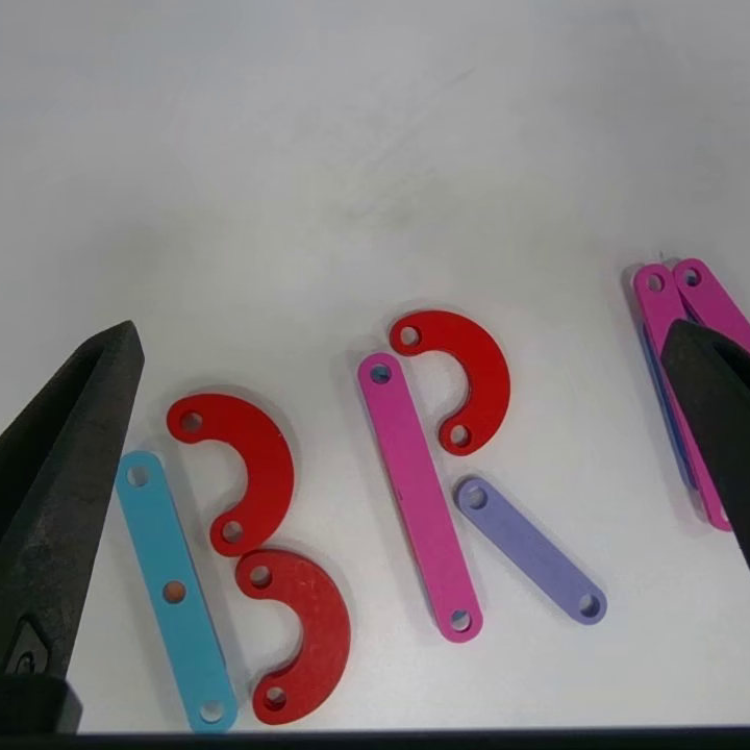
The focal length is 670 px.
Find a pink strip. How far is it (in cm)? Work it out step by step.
Position in the image: (415, 482)
Opposite edges: (373, 354), (466, 640)
Size in pixels = √((466 − 373)² + (640 − 354)²) = 301 px
Physical size ≈ 13.2 cm
Depth = focal length × physical size / size in pixels = 670 × 13.2 / 301 = 29.4 cm
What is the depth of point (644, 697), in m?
0.306
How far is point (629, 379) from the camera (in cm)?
32.5
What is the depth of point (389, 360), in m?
0.302
